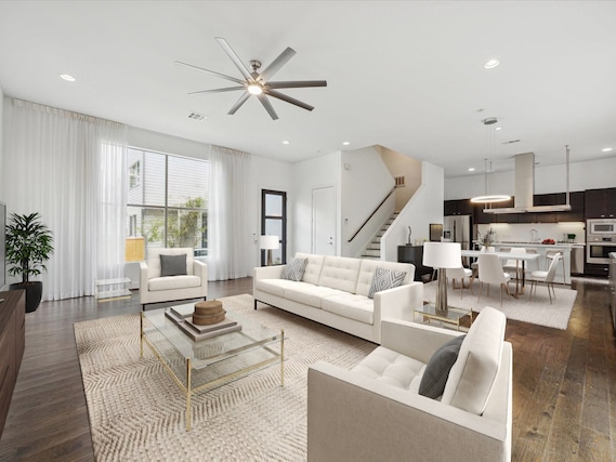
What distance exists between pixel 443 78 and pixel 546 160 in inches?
244

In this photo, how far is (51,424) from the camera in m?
1.84

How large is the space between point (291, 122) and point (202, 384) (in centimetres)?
443

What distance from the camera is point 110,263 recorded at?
5313 mm

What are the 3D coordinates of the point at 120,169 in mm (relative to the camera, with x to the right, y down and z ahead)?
(-3469, -1141, 5411)

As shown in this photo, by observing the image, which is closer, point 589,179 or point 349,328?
point 349,328

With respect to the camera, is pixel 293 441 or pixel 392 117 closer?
pixel 293 441

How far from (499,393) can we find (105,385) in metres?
2.66

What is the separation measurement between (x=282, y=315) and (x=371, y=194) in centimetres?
516

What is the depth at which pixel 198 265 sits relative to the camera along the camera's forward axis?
480 cm

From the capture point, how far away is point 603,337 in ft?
11.2

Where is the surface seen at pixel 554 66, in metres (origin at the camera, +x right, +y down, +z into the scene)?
(2.78, -1.85, 3.30)

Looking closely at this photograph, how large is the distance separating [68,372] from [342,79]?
4169 millimetres

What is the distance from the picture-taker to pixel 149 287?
14.0ft

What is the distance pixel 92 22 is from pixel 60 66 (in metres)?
1.24

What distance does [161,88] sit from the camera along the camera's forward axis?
13.1 feet

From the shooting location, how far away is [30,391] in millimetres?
2205

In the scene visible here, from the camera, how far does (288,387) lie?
2.28m

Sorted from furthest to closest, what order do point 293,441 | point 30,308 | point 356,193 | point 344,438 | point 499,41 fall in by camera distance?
point 356,193 → point 30,308 → point 499,41 → point 293,441 → point 344,438

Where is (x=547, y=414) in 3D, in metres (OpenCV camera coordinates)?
(1.62, 1.25, 1.99)

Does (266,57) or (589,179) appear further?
(589,179)

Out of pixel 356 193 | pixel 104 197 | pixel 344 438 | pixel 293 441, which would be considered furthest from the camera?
pixel 356 193

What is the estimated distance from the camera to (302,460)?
1.56 meters
